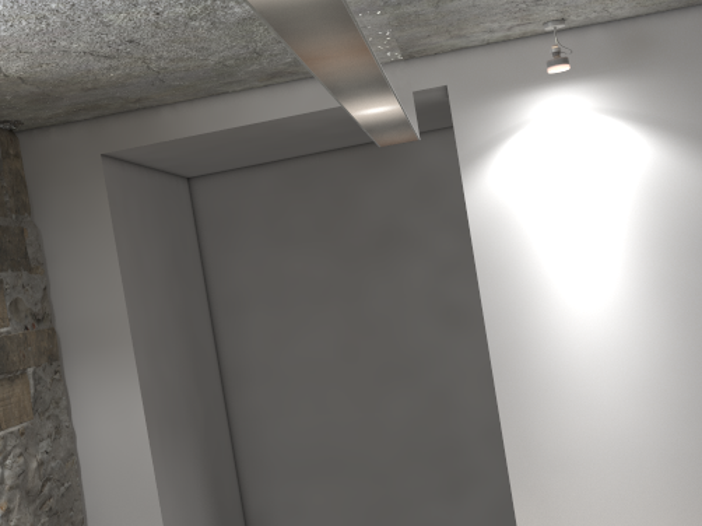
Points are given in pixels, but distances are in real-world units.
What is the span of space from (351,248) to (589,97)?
1758 millimetres

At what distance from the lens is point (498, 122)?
4.43 meters

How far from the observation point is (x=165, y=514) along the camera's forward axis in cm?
462

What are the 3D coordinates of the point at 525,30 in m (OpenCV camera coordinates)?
(0.59, -0.79, 4.28)

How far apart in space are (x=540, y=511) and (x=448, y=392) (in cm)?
144

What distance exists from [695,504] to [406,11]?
2027 mm

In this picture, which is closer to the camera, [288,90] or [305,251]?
[288,90]

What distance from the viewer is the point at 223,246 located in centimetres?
593

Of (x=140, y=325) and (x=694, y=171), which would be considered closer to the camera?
(x=694, y=171)

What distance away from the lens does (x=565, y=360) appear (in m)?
4.41

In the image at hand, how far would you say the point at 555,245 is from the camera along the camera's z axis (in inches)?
174

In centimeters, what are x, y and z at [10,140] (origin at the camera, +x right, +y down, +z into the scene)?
(-123, -44, 448)

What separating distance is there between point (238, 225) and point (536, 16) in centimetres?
226

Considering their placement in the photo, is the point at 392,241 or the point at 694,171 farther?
the point at 392,241

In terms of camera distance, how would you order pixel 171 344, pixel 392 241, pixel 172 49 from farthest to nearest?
pixel 392 241 > pixel 171 344 > pixel 172 49

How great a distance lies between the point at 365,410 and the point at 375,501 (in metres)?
0.44

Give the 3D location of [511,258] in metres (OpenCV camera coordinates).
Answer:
(0.57, -0.02, 4.43)

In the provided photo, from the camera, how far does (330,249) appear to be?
19.3ft

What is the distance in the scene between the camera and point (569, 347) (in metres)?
4.41

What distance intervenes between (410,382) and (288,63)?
6.98 ft

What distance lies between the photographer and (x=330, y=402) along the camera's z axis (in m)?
5.87

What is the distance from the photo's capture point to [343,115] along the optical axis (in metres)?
4.75

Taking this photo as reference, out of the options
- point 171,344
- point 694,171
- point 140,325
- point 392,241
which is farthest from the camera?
point 392,241
